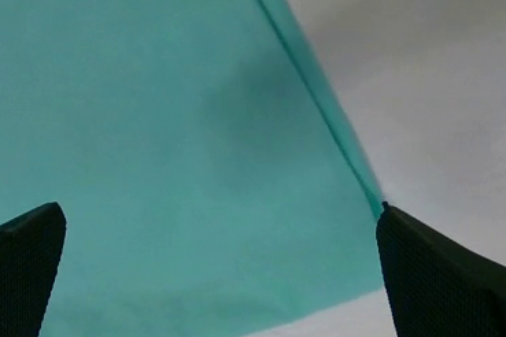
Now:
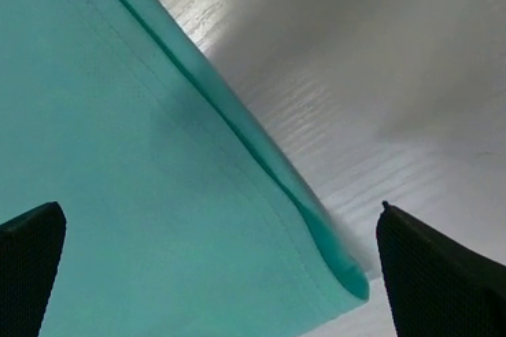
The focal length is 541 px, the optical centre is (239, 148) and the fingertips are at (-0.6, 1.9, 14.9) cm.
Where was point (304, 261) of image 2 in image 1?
[356, 234]
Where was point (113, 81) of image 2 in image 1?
[215, 46]
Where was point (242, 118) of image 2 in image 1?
[324, 91]
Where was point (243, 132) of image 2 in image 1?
[323, 104]
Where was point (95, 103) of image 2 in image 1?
[193, 63]
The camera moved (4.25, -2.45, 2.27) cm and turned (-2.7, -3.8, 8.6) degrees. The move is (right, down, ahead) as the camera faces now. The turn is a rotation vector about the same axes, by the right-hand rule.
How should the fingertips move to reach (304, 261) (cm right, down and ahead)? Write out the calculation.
Same point in image 1: (356, 234)
Lens distortion: small
Corrected for the turn = (356, 234) rotated by (2.7, 3.8, -8.6) degrees = (403, 188)
Disparity in x = 403 - 304 = 99 px
Pixels from centre = 403 - 239 = 164 px
Depth = (focal length · move right - pixels from centre · move ahead) / disparity = (541 · 4.25 - 164 · 2.27) / 99 = (2299.25 - 372.28) / 99 = 1926.97 / 99 = 19.5 cm
Right of the camera = (x - centre x) · depth / focal length = (304 - 239) · 19.5 / 541 = 2.3 cm
Down from the camera = (y - centre y) · depth / focal length = (261 - 148) · 19.5 / 541 = 4.1 cm
From the fingertips = (right, down, depth) - fingertips = (2.3, 4.1, 19.5) - (-0.6, 1.9, 14.9) = (2.9, 2.2, 4.6) cm
Between the fingers? no
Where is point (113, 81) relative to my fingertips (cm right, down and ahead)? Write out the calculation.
Same point in image 1: (215, 46)
Lens distortion: small
Corrected for the turn = (215, 46) rotated by (2.7, 3.8, -8.6) degrees = (234, 22)
Disparity in x = 234 - 113 = 121 px
Pixels from centre = 234 - 239 = -5 px
Depth = (focal length · move right - pixels from centre · move ahead) / disparity = (541 · 4.25 - (-5) · 2.27) / 121 = (2299.25 - (-11.35)) / 121 = 2310.6 / 121 = 19.1 cm
Right of the camera = (x - centre x) · depth / focal length = (113 - 239) · 19.1 / 541 = -4.4 cm
Down from the camera = (y - centre y) · depth / focal length = (81 - 148) · 19.1 / 541 = -2.4 cm
From the fingertips = (right, down, depth) - fingertips = (-4.4, -2.4, 19.1) - (-0.6, 1.9, 14.9) = (-3.8, -4.3, 4.2) cm
Between the fingers? no
